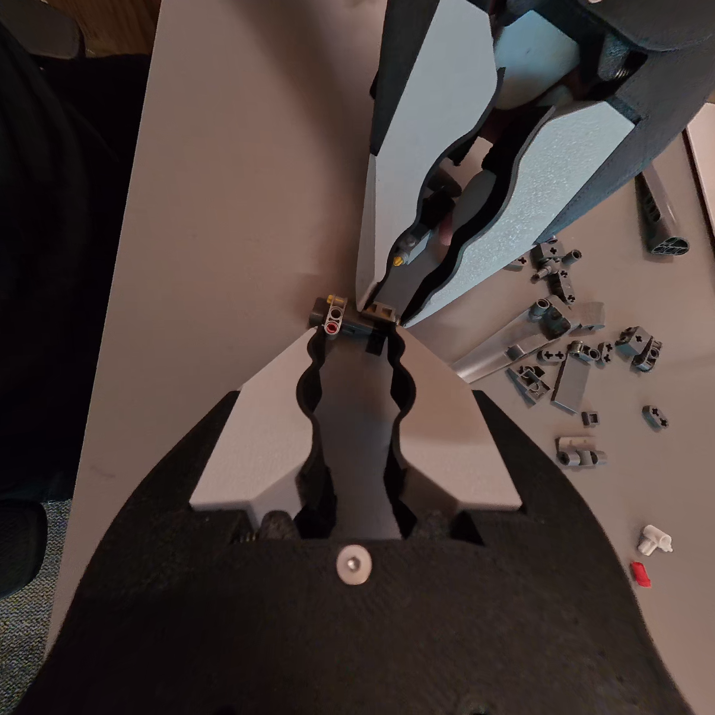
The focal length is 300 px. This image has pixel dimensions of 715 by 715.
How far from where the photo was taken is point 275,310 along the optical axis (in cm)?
15.8

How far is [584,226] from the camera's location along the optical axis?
0.668 feet

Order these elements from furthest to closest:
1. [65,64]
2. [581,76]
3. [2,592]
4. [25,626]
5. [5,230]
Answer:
[25,626] → [65,64] → [2,592] → [5,230] → [581,76]

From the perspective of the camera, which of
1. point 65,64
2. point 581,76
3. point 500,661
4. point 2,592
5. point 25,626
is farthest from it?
point 25,626

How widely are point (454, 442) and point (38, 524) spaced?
1.138 feet

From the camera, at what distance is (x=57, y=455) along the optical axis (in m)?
0.244

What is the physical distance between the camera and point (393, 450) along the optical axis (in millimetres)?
80

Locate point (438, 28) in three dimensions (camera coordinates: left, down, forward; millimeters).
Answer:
(-22, -90, 82)

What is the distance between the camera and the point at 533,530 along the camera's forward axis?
5.8 cm

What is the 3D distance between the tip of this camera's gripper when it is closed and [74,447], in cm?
27.1

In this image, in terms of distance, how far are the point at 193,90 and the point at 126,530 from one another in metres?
0.231

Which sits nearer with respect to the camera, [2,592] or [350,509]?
[350,509]

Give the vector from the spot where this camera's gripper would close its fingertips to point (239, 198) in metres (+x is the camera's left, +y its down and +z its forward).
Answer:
(0.066, -0.074, 0.015)

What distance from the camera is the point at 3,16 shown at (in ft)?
1.057

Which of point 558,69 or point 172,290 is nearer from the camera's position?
point 558,69

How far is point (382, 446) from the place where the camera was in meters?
0.153

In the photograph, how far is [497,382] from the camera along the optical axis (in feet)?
0.557

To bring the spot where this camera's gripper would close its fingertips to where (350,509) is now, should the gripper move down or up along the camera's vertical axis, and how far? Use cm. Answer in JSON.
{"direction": "down", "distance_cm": 8.8}

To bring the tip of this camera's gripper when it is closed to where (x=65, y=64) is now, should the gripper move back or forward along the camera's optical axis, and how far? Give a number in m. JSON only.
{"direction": "forward", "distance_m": 0.171}

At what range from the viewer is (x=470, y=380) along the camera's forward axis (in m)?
0.165

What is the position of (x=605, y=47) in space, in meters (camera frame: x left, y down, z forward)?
(-0.067, -0.084, 0.081)

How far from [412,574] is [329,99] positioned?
24.7cm

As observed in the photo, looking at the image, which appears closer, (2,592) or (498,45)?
(498,45)

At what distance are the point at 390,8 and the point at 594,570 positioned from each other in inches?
5.46

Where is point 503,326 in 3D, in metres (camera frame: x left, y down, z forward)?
(-0.087, -0.018, 0.178)

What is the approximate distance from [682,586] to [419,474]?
0.210 meters

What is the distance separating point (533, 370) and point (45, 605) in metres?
1.142
